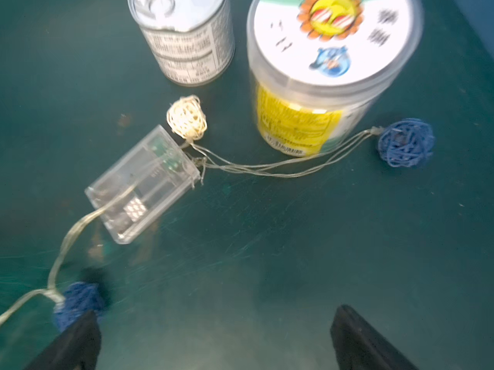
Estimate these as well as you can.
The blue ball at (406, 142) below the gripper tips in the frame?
no

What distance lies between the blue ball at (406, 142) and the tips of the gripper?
175 millimetres

